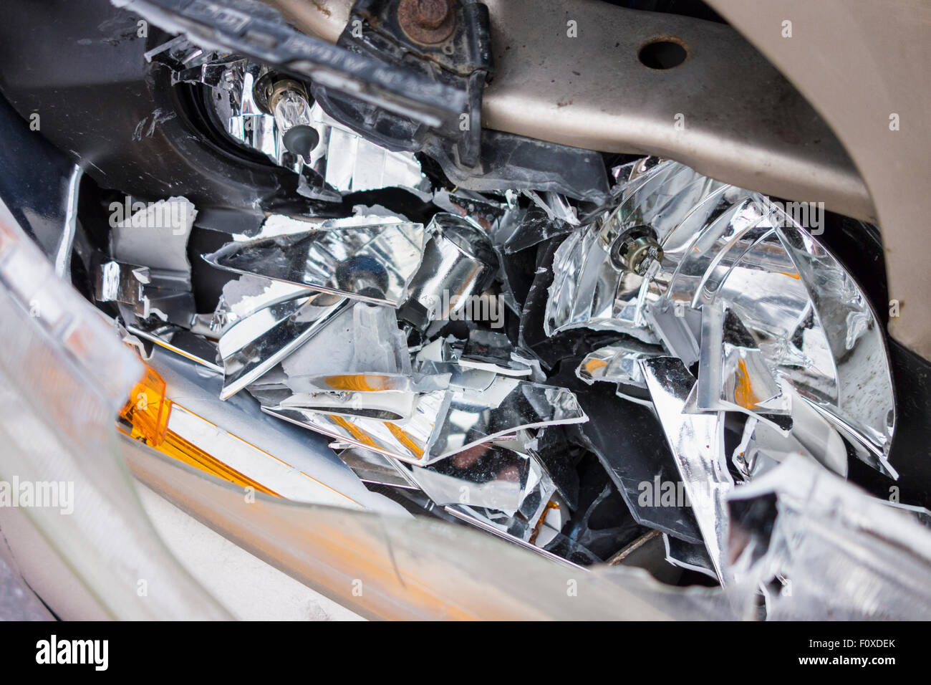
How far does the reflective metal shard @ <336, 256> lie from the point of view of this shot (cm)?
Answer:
47.2
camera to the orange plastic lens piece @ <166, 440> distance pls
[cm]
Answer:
48.9
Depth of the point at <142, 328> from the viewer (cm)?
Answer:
51.1
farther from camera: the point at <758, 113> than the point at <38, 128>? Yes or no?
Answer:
No.
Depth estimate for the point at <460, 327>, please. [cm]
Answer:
51.4
